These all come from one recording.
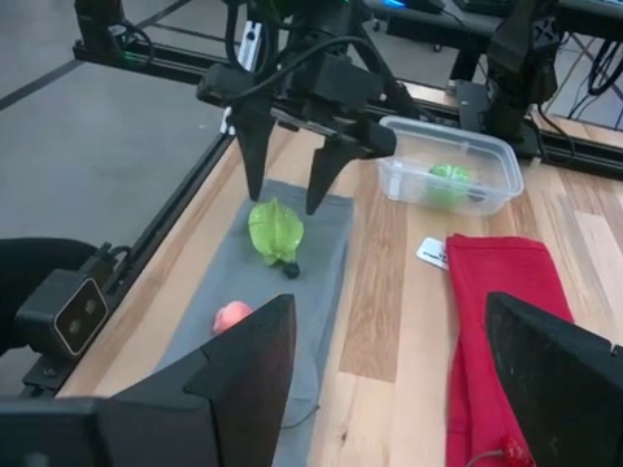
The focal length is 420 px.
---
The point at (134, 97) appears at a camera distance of two hundred twenty-eight centimetres.
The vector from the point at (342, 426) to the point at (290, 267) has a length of fourteen centimetres.
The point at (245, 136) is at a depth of thirty-seven centimetres.
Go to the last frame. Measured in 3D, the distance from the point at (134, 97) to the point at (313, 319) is two hundred twenty-seven centimetres.
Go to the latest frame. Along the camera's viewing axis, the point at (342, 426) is thirty centimetres out.
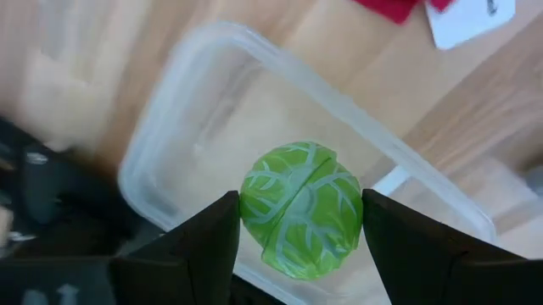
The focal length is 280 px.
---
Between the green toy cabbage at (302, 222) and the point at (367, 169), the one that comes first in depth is the green toy cabbage at (302, 222).
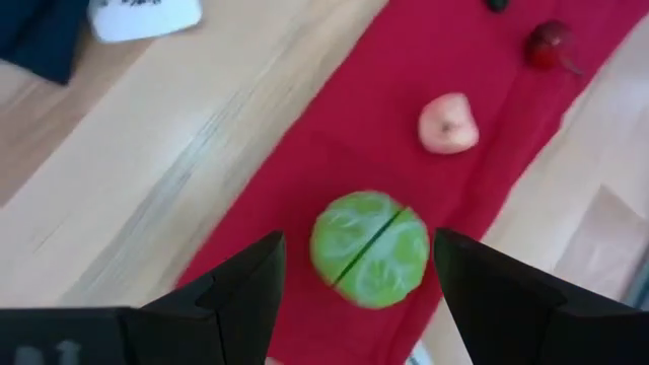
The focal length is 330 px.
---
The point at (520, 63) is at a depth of twenty centimetres.
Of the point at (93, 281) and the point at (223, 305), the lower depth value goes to the point at (223, 305).
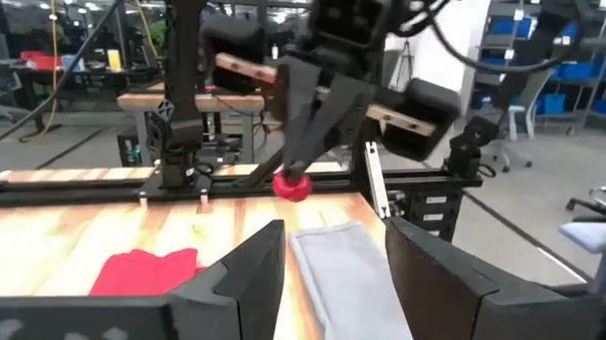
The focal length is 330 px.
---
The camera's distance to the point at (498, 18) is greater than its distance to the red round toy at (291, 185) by three hundred eighty-one centimetres.
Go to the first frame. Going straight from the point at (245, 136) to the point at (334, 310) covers seventeen centimetres.
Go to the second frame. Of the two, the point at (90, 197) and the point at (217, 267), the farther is the point at (90, 197).
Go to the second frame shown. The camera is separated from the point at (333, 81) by sixteen centimetres.
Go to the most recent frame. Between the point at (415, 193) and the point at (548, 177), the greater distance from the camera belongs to the point at (548, 177).
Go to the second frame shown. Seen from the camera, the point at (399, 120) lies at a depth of sixteen centimetres.
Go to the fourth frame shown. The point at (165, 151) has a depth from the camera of fifty-eight centimetres.
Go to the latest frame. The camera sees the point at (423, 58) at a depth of three hundred ninety-six centimetres.
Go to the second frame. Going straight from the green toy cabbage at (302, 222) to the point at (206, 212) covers three centimetres.
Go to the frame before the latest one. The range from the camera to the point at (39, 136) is fifteen centimetres.
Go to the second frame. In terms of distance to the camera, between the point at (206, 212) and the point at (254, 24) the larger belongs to the point at (254, 24).
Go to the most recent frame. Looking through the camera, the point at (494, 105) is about sixty-nine centimetres away.
